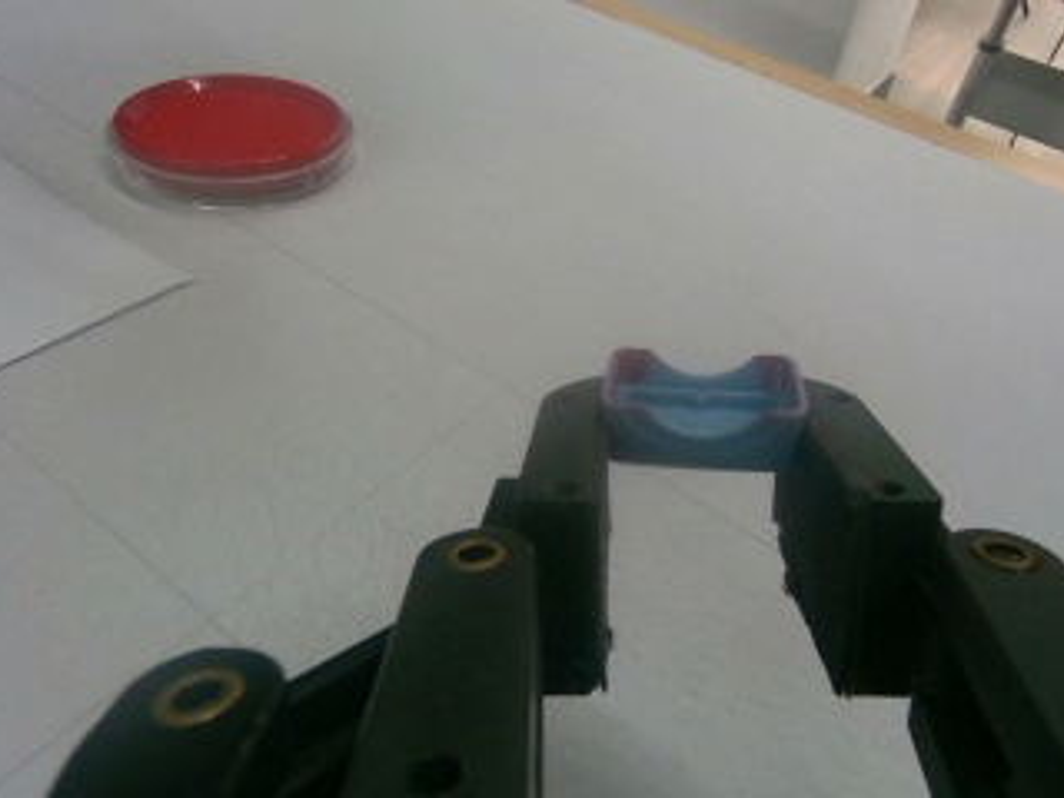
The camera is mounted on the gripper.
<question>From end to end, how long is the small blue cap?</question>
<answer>0.9 inches</answer>
